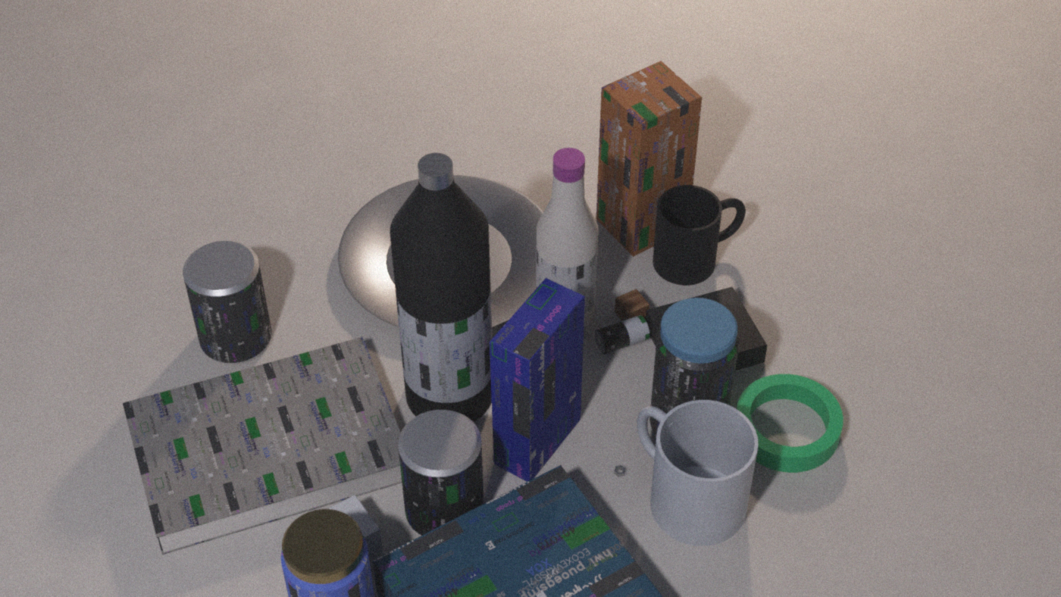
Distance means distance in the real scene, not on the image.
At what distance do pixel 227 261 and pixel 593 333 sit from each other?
37.6 cm

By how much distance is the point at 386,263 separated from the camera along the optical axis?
1.694 m

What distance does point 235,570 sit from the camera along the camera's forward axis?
56.86 inches

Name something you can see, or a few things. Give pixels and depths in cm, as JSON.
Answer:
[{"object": "mug", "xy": [686, 245], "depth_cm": 163.3}, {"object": "box", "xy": [643, 150], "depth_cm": 159.3}]

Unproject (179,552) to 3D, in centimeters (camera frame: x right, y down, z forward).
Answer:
(-32.2, 23.3, 145.7)

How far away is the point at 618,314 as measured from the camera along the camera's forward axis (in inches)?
64.78

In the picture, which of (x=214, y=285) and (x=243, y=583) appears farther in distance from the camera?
(x=214, y=285)

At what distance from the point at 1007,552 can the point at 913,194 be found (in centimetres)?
46.9

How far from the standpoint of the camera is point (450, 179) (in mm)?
1353

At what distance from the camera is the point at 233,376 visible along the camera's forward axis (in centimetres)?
155.9

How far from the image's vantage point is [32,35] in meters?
1.957

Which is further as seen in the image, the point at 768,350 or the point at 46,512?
the point at 768,350

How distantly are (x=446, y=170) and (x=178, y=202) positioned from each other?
0.525 metres

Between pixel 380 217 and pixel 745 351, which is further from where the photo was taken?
pixel 380 217

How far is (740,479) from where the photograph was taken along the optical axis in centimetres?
139.9

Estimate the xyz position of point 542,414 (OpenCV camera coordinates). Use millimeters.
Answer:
(11, 107, 1456)

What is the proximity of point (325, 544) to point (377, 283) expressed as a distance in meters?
0.424

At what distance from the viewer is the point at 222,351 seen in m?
1.589
